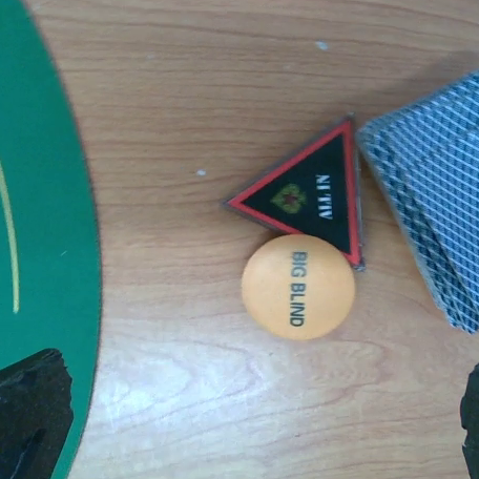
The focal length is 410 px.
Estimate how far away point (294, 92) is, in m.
0.178
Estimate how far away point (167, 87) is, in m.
0.176
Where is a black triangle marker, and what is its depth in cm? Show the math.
Pixel: (305, 194)
Edges: (226, 200), (358, 193)
Size in the image = √((358 − 226)² + (200 − 193)²) = 132 px
Physical size ≈ 5.5 cm
Distance = focal length × physical size ÷ size in the image = 410 × 5.5 ÷ 132 = 17.1 cm
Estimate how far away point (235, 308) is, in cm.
18.5
